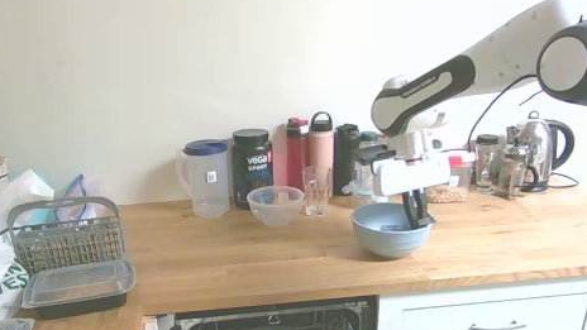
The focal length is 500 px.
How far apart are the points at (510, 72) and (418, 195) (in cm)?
39.4
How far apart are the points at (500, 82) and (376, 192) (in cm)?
36.4
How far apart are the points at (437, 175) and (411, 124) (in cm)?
21.5
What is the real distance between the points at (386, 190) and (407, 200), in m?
0.07
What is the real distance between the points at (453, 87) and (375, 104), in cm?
18.6
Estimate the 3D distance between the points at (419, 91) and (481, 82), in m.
0.11
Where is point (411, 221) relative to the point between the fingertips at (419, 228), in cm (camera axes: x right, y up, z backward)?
-1.9, 1.5, 0.3
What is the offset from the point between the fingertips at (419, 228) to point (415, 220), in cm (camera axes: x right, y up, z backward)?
-1.5, 1.8, 1.8
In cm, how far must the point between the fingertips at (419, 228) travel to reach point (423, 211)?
4.0
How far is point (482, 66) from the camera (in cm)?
83.4
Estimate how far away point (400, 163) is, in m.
1.13
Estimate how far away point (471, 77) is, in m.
0.84
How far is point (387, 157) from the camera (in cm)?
113.1
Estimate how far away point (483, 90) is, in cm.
85.9
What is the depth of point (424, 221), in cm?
116.6
